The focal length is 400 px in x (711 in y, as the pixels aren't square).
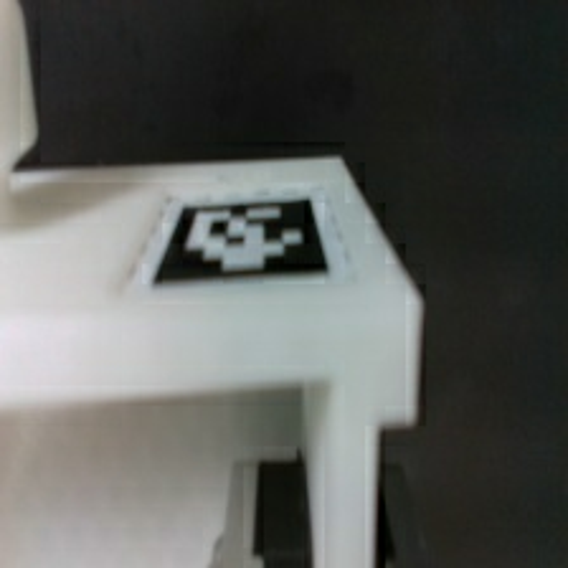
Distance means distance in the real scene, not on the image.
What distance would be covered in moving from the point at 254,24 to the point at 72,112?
0.185 feet

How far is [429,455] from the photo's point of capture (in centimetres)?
14.9

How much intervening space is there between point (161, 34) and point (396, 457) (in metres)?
0.11

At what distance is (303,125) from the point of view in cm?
12.3

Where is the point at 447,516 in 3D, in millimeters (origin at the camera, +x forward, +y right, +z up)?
(155, 61, -51)

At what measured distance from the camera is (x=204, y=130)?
12.2 cm

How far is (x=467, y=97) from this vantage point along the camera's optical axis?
0.12 meters

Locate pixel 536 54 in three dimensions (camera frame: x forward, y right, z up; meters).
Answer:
(0.121, 0.075, 0.038)

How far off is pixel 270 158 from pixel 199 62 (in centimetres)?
2.6

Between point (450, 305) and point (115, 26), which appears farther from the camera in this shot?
point (450, 305)

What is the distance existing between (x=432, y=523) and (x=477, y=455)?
0.075 ft

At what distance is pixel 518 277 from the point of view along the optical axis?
0.14m

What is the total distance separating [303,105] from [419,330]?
0.196ft

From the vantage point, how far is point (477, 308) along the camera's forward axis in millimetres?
138

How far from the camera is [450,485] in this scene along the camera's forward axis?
152 millimetres

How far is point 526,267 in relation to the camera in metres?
0.14

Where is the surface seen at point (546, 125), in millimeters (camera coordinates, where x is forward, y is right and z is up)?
(126, 81, 27)

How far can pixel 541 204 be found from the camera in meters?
0.13
